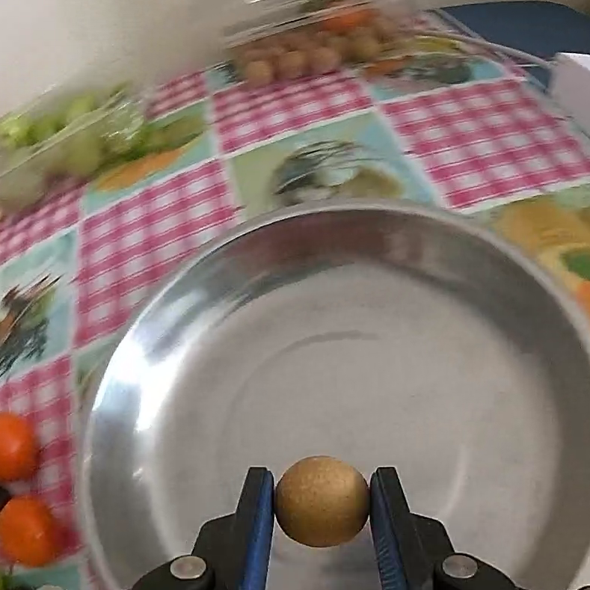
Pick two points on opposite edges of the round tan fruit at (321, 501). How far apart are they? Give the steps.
Physical size ≈ 2.5 cm
Endpoints: (321, 455), (321, 548)
Size in the image = 548 − 455 = 93 px
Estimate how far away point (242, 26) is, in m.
0.281
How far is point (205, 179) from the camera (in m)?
0.303
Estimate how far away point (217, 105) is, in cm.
35.8
